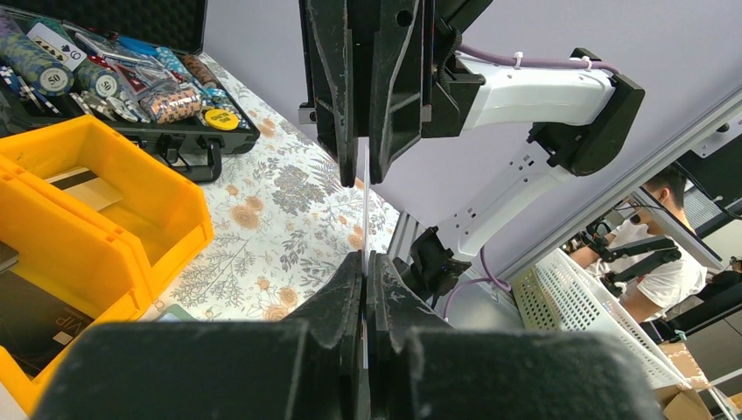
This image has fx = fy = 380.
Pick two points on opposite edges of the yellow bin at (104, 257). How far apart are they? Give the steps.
Actual size ~ 16.3 cm
Opposite edges: (40, 287), (135, 145)
Size in pixels = sqrt((135 - 40)**2 + (287 - 145)**2) = 171 px
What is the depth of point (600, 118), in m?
0.416
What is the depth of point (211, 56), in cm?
87.6
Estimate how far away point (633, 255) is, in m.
1.294
